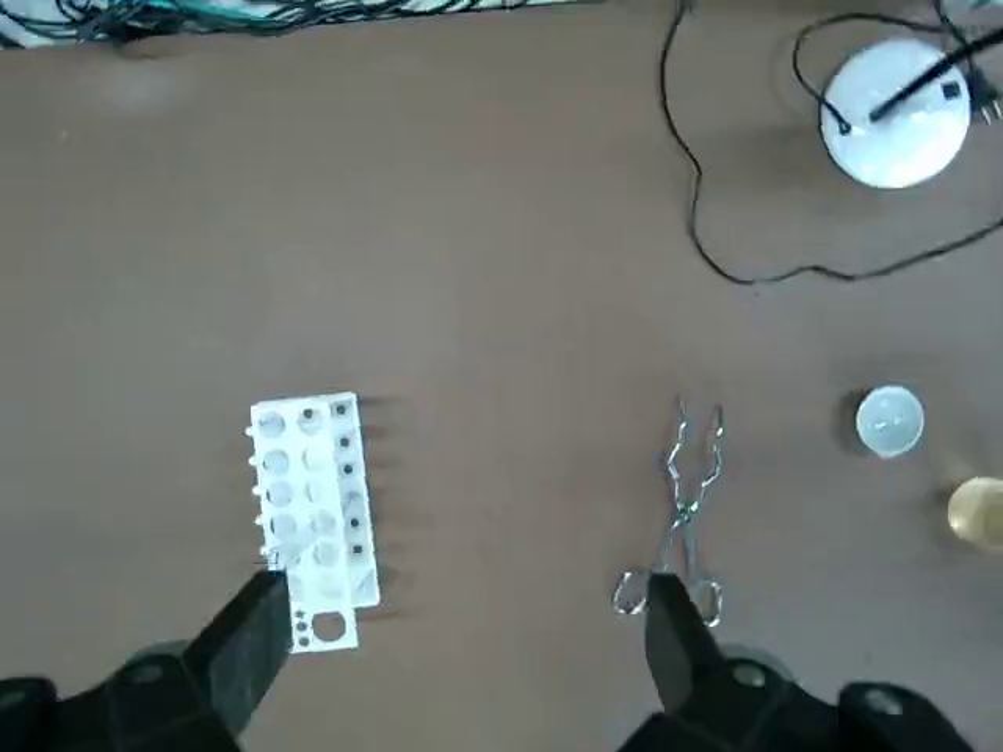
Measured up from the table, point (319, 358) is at zero inches.
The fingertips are eighteen inches off the table.
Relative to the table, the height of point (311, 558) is four inches.
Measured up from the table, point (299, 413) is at four inches.
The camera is twenty-four inches above the table.
